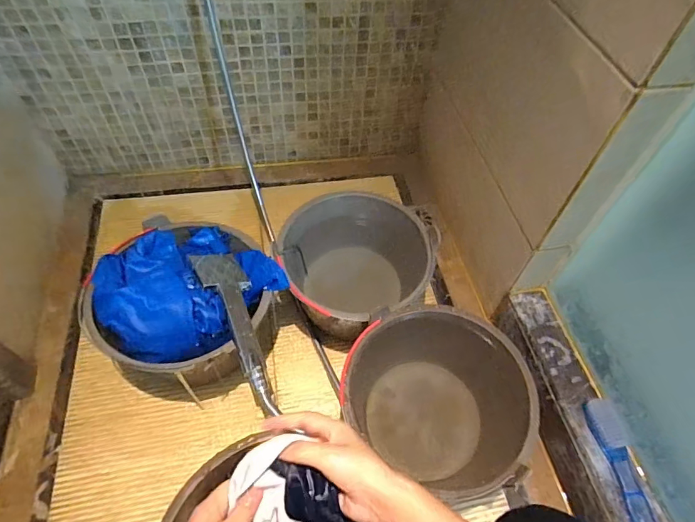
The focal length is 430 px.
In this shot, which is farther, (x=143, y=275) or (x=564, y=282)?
(x=564, y=282)

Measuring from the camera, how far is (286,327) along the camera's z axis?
2.846ft

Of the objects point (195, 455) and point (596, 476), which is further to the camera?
point (195, 455)

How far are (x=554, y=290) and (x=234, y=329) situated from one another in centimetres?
57.8

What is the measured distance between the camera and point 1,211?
2.619 ft

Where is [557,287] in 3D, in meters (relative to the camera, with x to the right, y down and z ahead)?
(0.388, 0.048, 0.791)

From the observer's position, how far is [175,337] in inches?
25.20

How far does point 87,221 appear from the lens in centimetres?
106.1

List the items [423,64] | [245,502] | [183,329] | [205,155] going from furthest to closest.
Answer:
[205,155] → [423,64] → [183,329] → [245,502]

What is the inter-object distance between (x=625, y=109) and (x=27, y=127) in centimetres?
104.9

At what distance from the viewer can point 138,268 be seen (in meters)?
0.666

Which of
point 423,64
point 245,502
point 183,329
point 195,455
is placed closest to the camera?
point 245,502

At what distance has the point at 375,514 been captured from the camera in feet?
1.293

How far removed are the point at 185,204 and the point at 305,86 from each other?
0.399 metres

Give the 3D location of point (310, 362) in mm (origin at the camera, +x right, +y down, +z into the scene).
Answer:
(-70, 195, 836)

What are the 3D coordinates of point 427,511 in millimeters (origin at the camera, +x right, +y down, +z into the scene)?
(70, 217, 375)

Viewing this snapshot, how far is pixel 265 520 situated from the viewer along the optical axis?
442 millimetres

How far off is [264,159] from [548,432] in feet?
2.939

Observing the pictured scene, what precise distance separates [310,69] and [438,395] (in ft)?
2.426

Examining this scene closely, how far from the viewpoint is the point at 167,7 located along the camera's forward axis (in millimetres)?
815

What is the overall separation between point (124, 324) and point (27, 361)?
1.012ft

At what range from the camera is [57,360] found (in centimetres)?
83.8

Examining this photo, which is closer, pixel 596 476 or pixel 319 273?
pixel 596 476
